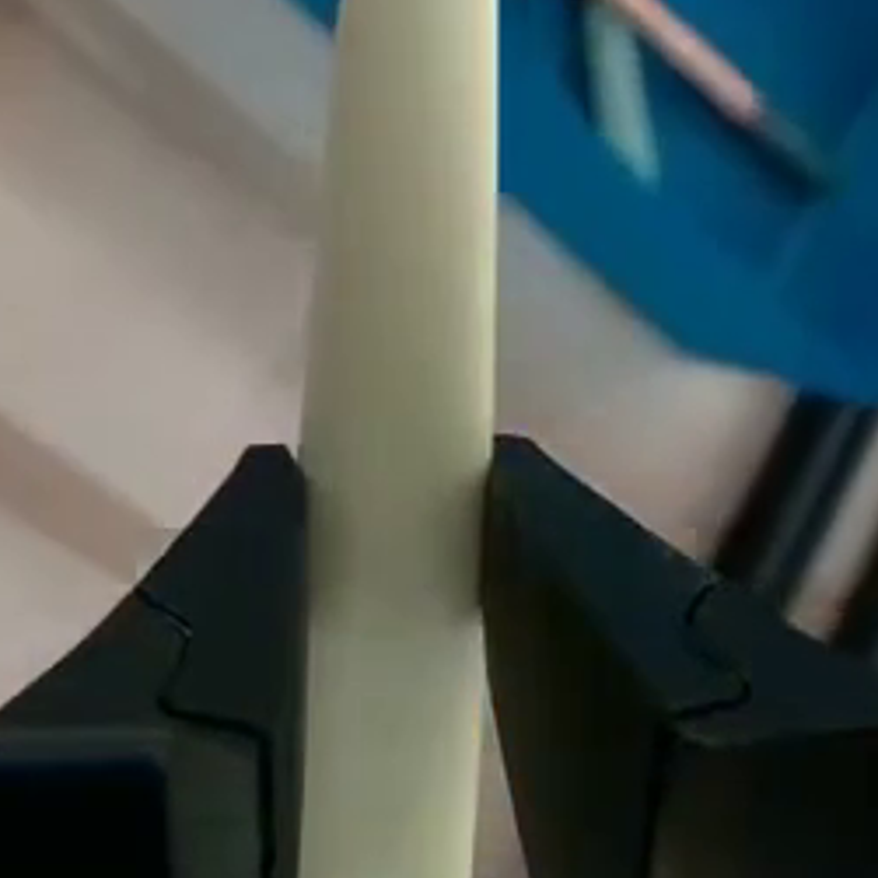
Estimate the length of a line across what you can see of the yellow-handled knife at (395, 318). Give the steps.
Physical span ≈ 1.6 cm
Edge pixels: (313, 316), (494, 321)
Span in the image = sqrt((494 - 313)^2 + (321 - 316)^2) = 181 px
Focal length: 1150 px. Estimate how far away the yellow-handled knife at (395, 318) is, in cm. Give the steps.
Distance = focal length * physical span / span in the image = 1150 * 1.6 / 181 = 10.2 cm
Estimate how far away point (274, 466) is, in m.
0.100
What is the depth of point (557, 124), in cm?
27.6
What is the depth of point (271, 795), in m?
0.061
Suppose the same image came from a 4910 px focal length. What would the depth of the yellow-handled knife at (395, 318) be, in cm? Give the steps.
Distance = focal length * physical span / span in the image = 4910 * 1.6 / 181 = 43.4 cm
